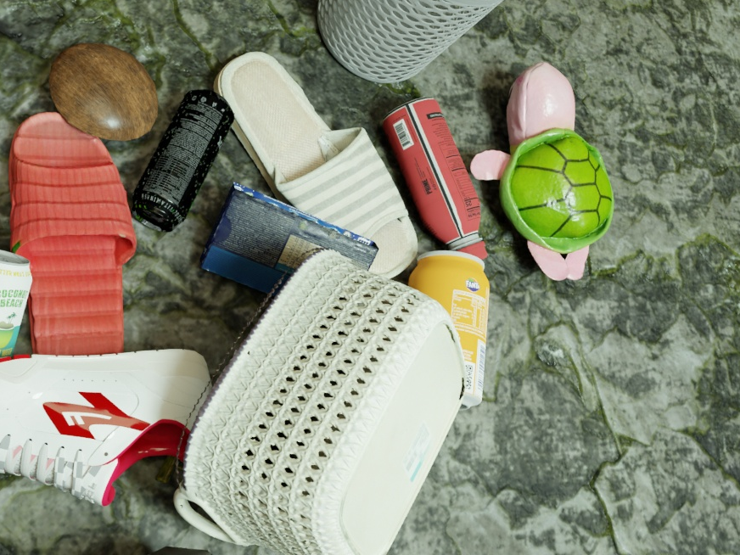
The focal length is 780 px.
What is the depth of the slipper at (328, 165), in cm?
77.6
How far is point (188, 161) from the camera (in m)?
0.696
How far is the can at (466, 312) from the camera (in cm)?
75.6
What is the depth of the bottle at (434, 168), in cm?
81.0
